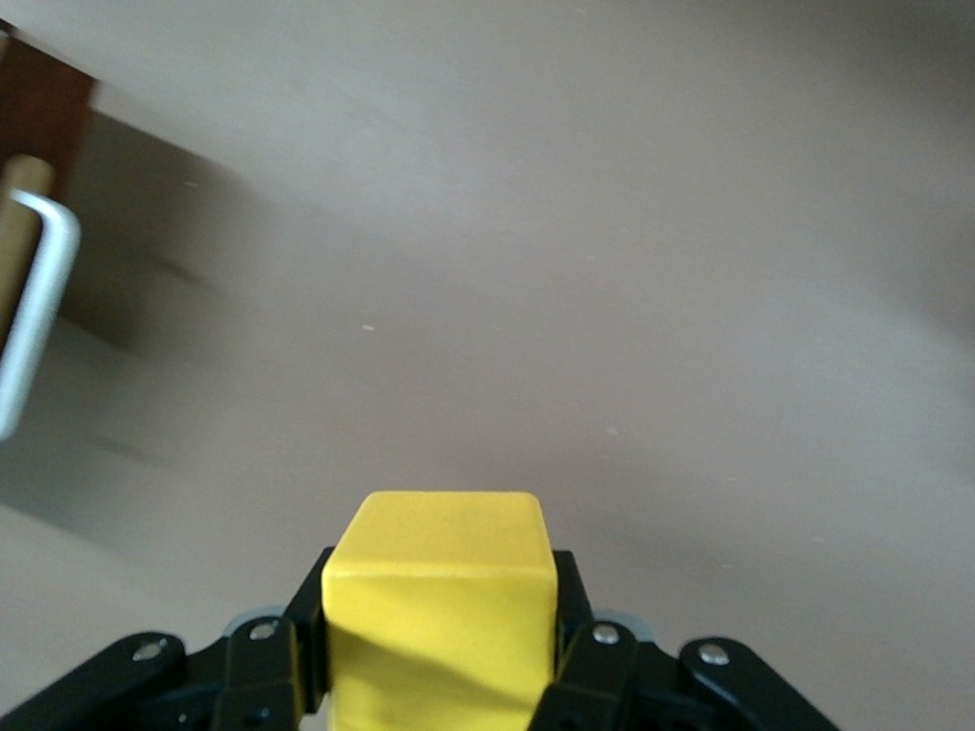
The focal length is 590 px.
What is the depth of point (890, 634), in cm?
50.4
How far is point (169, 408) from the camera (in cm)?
51.4
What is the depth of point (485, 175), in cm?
47.3
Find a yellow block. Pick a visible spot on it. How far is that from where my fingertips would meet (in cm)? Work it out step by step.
Where the fingertips would meet: pixel (452, 582), depth ≈ 16.4 cm
Yellow block: pixel (442, 585), depth ≈ 12.5 cm
Ahead = object depth - fingertip depth = 12.5 - 16.4 = -3.9 cm
Right of the fingertips ≈ 0.0 cm
Down from the fingertips ≈ -1.3 cm
Total distance = √(ahead² + right² + down²) = √((-3.9)² + 0.0² + (-1.3)²) = 4.1 cm
